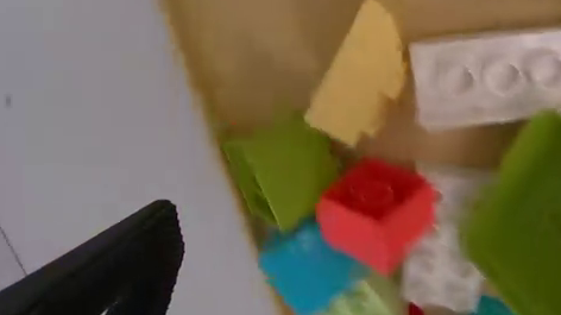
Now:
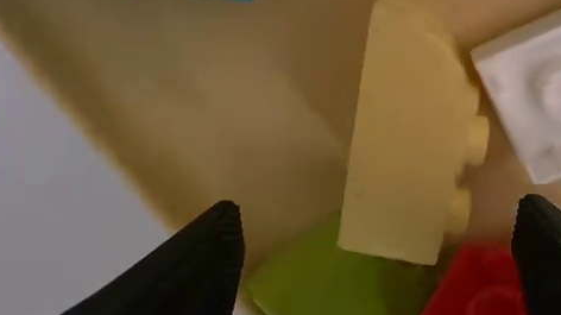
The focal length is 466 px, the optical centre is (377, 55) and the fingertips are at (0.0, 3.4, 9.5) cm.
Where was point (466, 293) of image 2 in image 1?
[360, 179]
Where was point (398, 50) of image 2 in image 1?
[371, 25]
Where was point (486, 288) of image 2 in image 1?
[374, 181]
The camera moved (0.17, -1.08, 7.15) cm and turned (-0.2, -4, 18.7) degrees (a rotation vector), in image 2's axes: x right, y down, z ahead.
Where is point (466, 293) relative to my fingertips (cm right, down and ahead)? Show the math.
Match in image 1: (360, 179)
Lens distortion: small
Without the rotation = (360, 179) rotated by (0.2, 4, -18.7) degrees = (432, 171)
Shift in y = 171 - 293 = -122 px
Pixels from centre = 171 - 55 = 116 px
Depth = (focal length * move down - pixels from centre * move ahead) / shift = (466 * (-1.08) - 116 * 7.15) / (-122) = (-503.28 - 829.4) / (-122) = -1332.68 / (-122) = 10.9 cm
Right of the camera = (x - centre x) * depth / focal length = (466 - 377) * 10.9 / 466 = 2.1 cm
Down from the camera = (y - centre y) * depth / focal length = (293 - 55) * 10.9 / 466 = 5.6 cm
Offset = (right, down, depth) - fingertips = (2.1, 5.6, 10.9) - (0.0, 3.4, 9.5) = (2.1, 2.2, 1.4) cm
Between the fingers? no
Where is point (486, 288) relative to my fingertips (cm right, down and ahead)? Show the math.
Match in image 1: (374, 181)
Lens distortion: small
Without the rotation = (374, 181) rotated by (0.2, 4, -18.7) degrees = (446, 169)
Shift in y = 169 - 288 = -119 px
Pixels from centre = 169 - 55 = 114 px
Depth = (focal length * move down - pixels from centre * move ahead) / shift = (466 * (-1.08) - 114 * 7.15) / (-119) = (-503.28 - 815.1) / (-119) = -1318.38 / (-119) = 11.1 cm
Right of the camera = (x - centre x) * depth / focal length = (486 - 377) * 11.1 / 466 = 2.6 cm
Down from the camera = (y - centre y) * depth / focal length = (288 - 55) * 11.1 / 466 = 5.5 cm
Offset = (right, down, depth) - fingertips = (2.6, 5.5, 11.1) - (0.0, 3.4, 9.5) = (2.6, 2.1, 1.6) cm
Between the fingers? no
